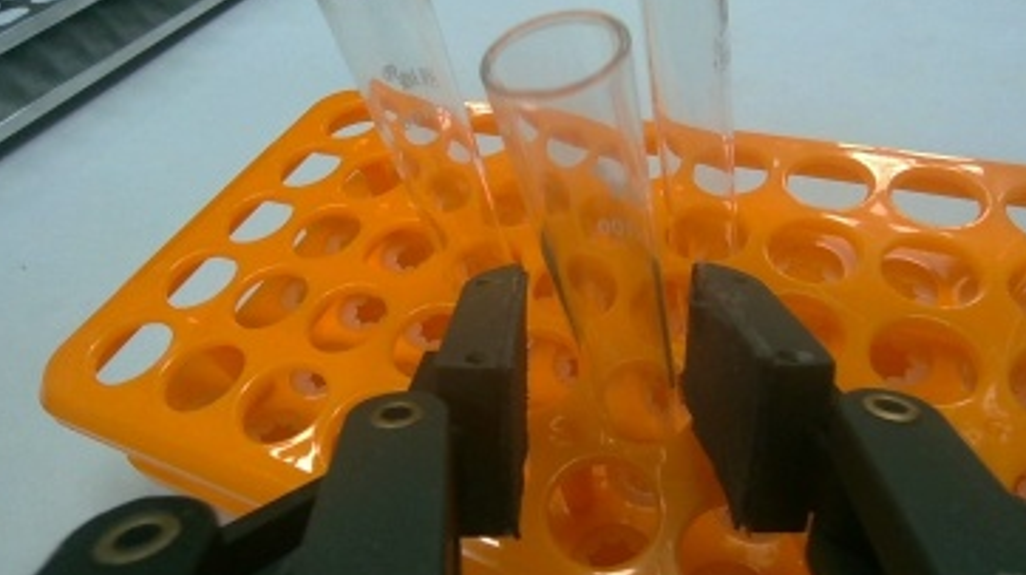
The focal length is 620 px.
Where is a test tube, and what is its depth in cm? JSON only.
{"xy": [381, 21], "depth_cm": 8.5}
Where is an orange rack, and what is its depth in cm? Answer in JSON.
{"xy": [273, 321], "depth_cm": 14.0}
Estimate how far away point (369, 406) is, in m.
0.073
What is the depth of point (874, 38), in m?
0.262
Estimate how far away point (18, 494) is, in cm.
17.4
